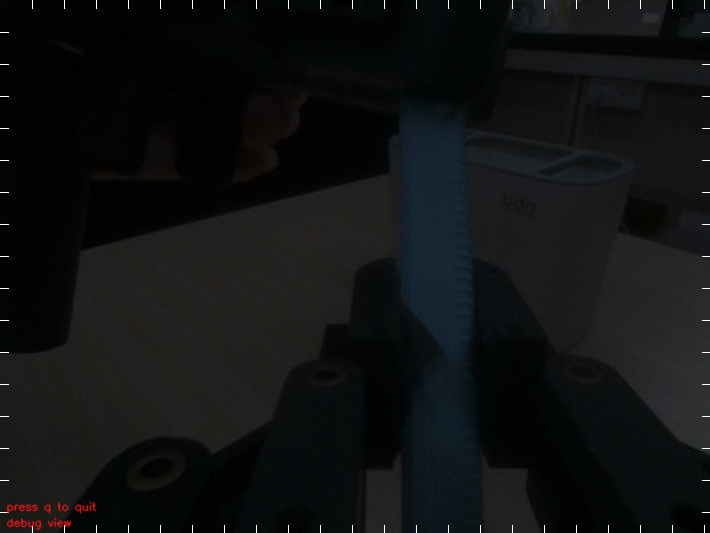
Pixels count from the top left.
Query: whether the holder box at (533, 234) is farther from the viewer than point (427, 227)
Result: Yes
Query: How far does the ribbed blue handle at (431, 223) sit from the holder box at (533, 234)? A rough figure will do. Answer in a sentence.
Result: Taking depth into account, the holder box at (533, 234) and the ribbed blue handle at (431, 223) are 19cm apart.
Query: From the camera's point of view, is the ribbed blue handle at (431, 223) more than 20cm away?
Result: No
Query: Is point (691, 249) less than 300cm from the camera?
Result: Yes
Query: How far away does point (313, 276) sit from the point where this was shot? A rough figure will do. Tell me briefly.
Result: From the viewpoint of this photo, point (313, 276) is 39cm away.
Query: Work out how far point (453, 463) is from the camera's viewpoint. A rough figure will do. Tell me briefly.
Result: The scene depth at point (453, 463) is 8cm.
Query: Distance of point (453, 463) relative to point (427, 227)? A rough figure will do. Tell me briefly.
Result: The distance from point (427, 227) to point (453, 463) is 4cm.
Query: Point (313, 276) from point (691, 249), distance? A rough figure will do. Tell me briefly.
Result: The straight-line distance between point (313, 276) and point (691, 249) is 199cm.
